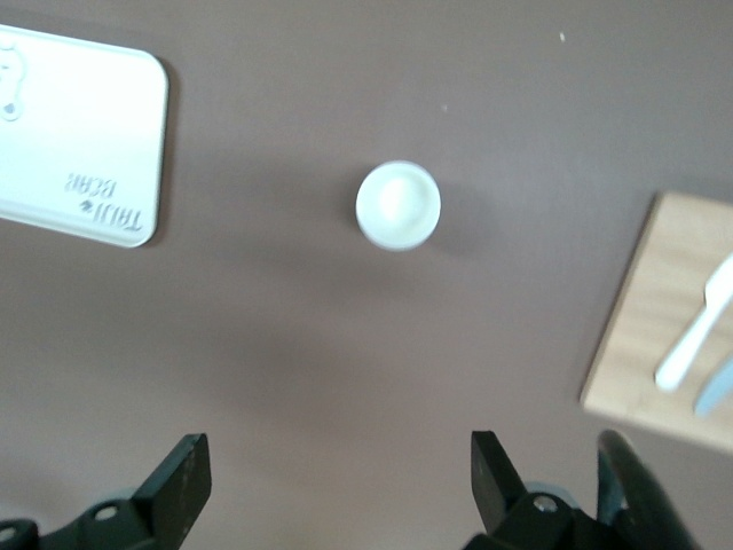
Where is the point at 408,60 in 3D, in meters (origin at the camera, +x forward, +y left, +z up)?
(0.449, -0.040, 0.221)

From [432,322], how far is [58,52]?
524 mm

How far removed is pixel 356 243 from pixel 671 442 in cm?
41.0

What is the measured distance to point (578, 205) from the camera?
451mm

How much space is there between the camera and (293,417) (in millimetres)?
549

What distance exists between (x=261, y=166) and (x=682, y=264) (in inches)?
17.64

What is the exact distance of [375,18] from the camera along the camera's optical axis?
1.463 ft

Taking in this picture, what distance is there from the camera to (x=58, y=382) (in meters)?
0.593

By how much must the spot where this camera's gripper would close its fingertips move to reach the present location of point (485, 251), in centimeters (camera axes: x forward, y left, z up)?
(31.1, -13.5, 8.7)

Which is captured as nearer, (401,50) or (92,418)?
(401,50)

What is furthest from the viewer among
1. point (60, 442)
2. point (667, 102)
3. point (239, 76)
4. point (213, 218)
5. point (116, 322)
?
point (60, 442)

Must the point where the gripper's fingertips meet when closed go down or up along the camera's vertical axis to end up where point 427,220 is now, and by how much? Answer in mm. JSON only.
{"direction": "up", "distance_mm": 110}

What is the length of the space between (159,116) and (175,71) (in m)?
0.052

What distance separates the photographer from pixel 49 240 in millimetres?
553

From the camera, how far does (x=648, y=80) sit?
0.419m

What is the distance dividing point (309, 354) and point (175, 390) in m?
0.190

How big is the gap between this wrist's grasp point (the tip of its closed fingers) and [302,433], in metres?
0.417

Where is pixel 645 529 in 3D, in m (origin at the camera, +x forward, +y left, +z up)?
(0.090, -0.057, -0.052)

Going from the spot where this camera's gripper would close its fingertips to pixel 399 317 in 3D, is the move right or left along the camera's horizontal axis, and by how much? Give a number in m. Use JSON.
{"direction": "right", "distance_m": 0.044}

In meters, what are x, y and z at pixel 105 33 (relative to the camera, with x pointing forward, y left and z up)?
(0.490, 0.294, 0.272)

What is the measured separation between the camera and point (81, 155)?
0.521m

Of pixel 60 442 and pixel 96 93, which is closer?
pixel 96 93

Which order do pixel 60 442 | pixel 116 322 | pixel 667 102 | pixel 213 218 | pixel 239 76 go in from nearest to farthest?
pixel 667 102 → pixel 239 76 → pixel 213 218 → pixel 116 322 → pixel 60 442

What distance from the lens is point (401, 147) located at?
1.532ft

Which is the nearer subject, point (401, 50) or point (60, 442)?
point (401, 50)

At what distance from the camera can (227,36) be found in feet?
1.546

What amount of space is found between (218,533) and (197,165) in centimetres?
48.9
